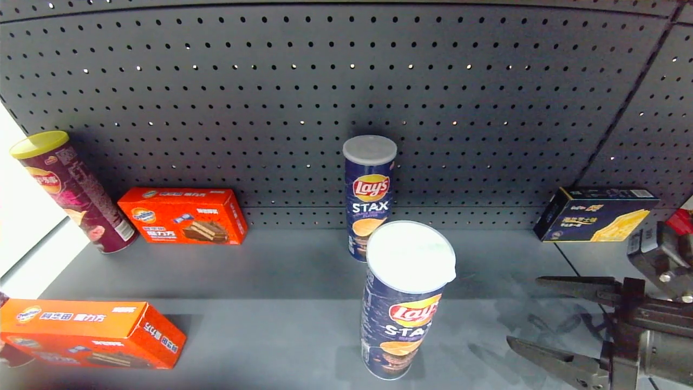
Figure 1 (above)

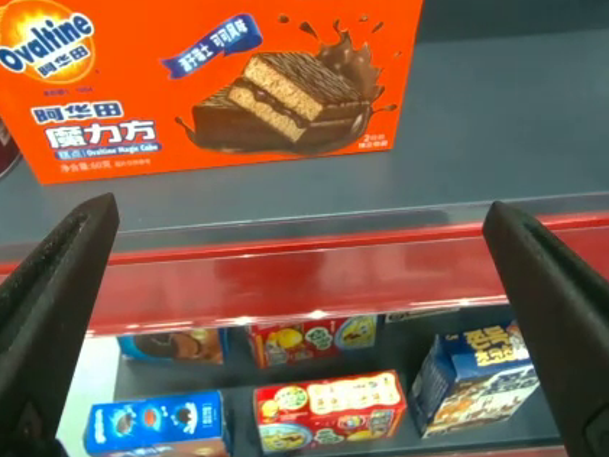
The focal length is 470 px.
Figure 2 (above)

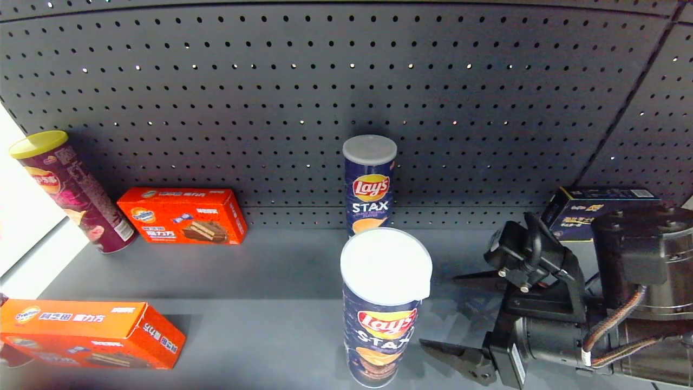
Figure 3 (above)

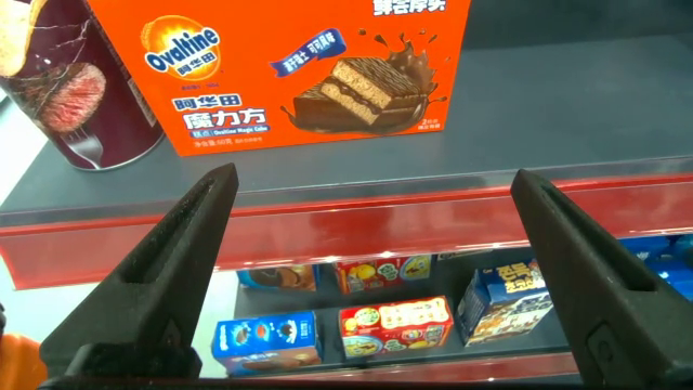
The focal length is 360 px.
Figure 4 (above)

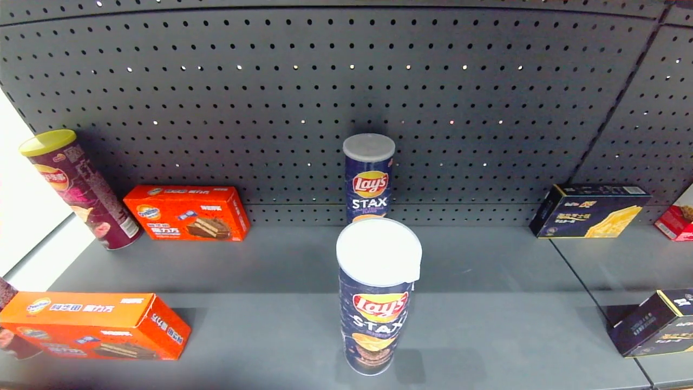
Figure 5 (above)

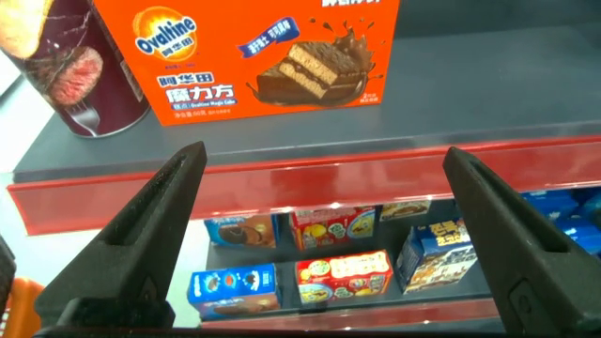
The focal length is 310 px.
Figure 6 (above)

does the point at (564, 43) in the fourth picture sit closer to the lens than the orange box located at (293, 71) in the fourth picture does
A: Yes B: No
B
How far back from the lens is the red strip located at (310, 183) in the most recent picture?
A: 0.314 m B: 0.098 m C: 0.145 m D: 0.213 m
D
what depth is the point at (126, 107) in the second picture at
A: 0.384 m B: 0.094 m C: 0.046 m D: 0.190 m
D
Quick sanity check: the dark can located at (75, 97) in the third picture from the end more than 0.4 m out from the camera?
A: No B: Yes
A
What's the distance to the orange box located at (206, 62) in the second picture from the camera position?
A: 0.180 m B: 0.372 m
A
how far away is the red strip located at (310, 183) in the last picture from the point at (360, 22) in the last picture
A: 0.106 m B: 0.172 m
A
